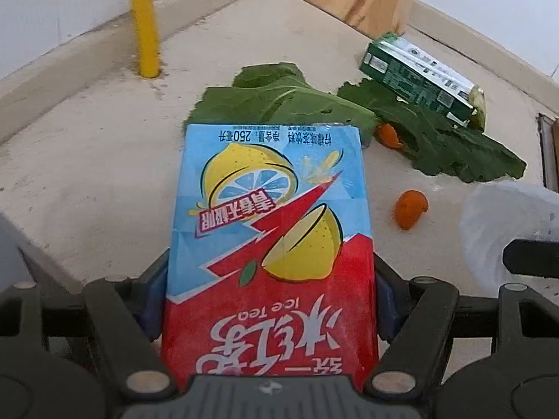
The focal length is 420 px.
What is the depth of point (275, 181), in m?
0.129
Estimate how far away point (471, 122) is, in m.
0.398
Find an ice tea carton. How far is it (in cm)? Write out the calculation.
Position in the image: (270, 238)
Endpoints: (169, 252), (373, 256)
Size in pixels = √((373 - 169)² + (256 - 252)²) = 204 px
Physical size ≈ 5.9 cm
Distance = focal length · physical size / size in pixels = 420 · 5.9 / 204 = 12.1 cm
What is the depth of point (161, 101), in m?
0.345
